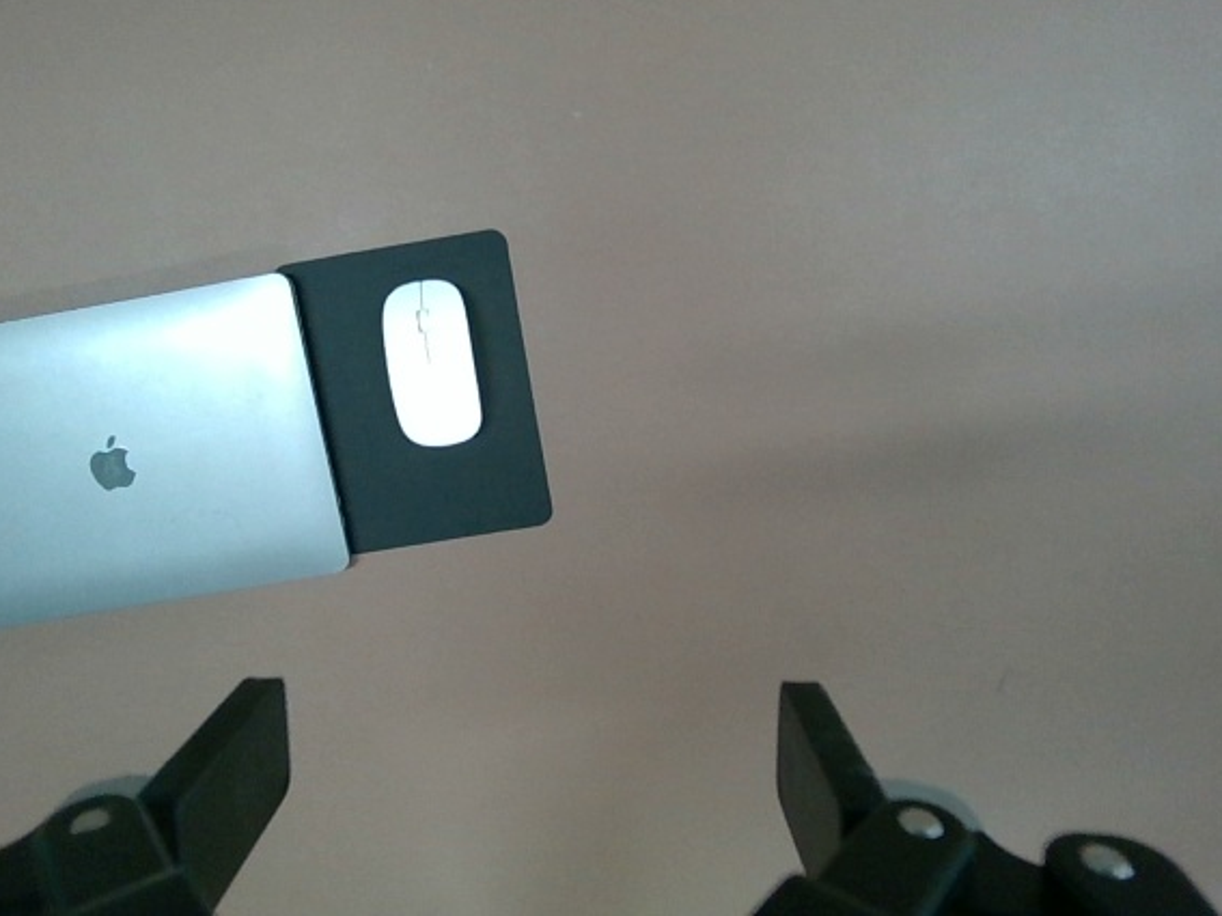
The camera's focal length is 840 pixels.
the smooth white mouse len	113 mm
the smooth white mouse physical width	59 mm
estimated width of the black mat	149 mm
